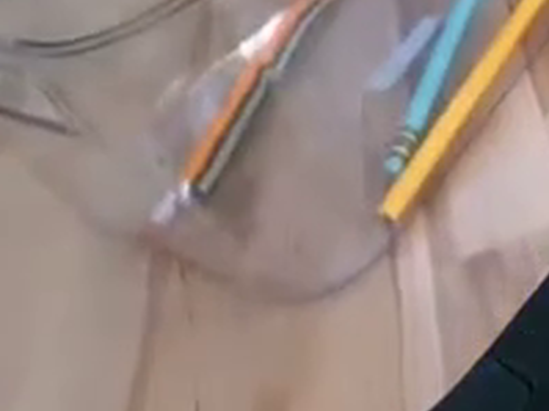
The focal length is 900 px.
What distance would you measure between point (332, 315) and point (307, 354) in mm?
13

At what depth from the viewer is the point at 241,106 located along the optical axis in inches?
14.41

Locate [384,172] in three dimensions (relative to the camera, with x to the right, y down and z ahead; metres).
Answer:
(0.036, -0.011, 0.299)

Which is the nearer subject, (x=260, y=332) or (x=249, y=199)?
(x=260, y=332)

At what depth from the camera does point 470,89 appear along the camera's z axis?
0.977 feet

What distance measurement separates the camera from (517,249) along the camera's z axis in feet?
0.817

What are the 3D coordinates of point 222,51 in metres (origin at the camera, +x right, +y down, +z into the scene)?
(-0.021, -0.067, 0.407)

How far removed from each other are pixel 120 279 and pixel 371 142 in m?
0.094

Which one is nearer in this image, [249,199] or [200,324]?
[200,324]

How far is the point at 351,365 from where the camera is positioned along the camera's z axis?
0.822ft

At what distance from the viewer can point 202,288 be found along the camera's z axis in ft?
0.990

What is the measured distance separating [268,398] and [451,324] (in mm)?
53

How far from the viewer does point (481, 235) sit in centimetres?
26.0

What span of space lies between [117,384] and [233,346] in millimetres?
36

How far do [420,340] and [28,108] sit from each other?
12.4 cm

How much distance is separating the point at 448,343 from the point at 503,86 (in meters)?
0.103

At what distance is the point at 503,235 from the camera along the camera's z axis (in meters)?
0.256

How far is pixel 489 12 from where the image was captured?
337 millimetres

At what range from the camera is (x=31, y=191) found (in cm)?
39.1

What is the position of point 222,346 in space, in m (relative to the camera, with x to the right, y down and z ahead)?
(-0.013, 0.041, 0.280)
